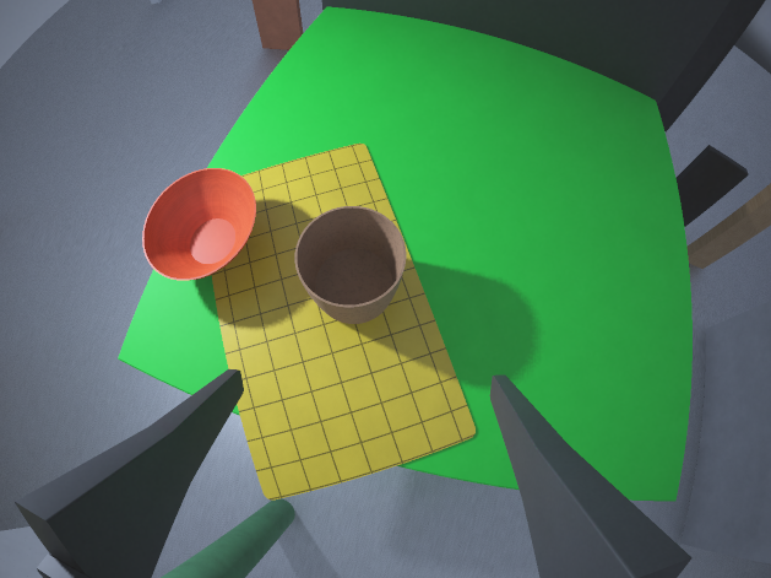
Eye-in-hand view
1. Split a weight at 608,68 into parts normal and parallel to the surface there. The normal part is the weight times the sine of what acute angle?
Around 0°
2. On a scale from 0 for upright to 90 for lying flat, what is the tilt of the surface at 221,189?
Around 38°
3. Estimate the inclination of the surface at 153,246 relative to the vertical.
Around 31°
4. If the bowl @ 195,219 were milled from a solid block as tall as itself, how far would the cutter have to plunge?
Around 5.6 centimeters
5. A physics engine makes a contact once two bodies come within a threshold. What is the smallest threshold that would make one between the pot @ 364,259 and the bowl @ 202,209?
Around 6.9 centimeters
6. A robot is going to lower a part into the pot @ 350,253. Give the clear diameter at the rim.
Around 10.6 centimeters
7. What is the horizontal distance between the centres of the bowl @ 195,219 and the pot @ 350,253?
Around 20.1 centimeters
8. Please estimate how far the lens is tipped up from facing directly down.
Around 20°
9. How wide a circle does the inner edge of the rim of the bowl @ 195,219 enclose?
Around 15.2 centimeters
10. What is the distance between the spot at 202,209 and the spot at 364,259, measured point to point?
Around 23.4 centimeters
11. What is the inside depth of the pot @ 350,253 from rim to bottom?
Around 8.4 centimeters
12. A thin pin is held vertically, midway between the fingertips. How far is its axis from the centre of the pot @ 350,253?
Around 14.6 centimeters
